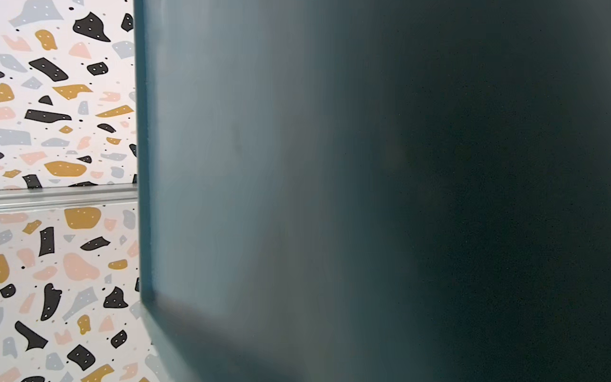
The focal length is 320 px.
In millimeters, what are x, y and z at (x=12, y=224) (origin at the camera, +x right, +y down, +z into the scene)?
(-574, 58, 648)

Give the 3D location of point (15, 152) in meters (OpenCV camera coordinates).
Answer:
(-0.506, -0.066, 0.565)

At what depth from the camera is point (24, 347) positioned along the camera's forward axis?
1.952 feet

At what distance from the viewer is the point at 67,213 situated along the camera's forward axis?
27.34 inches

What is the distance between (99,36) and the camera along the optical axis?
16.85 inches

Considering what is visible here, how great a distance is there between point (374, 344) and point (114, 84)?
1.847 feet

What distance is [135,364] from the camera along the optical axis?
650 mm

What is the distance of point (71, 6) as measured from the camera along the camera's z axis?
387 mm

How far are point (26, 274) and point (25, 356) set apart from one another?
0.13 meters

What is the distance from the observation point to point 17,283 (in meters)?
0.62

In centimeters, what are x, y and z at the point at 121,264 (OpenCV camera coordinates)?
(-38.8, 14.0, 70.2)

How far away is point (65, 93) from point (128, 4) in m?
0.19

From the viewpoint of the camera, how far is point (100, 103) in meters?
0.53

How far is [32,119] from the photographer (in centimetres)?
51.5

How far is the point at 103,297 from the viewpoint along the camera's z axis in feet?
2.19

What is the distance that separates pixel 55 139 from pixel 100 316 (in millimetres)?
324
